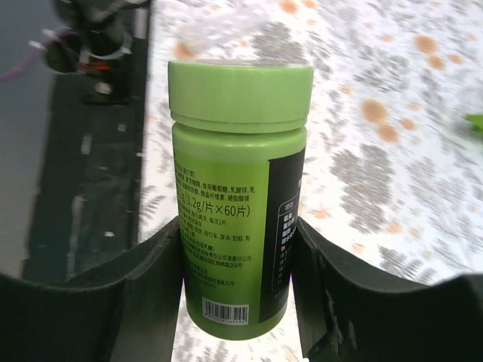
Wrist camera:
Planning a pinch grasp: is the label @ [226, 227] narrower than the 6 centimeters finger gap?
yes
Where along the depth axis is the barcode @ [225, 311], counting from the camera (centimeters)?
11.7 centimeters
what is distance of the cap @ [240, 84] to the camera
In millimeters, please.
82 millimeters
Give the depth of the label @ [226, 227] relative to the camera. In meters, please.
0.101 meters
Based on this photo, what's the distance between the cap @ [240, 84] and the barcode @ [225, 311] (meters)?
0.085 meters
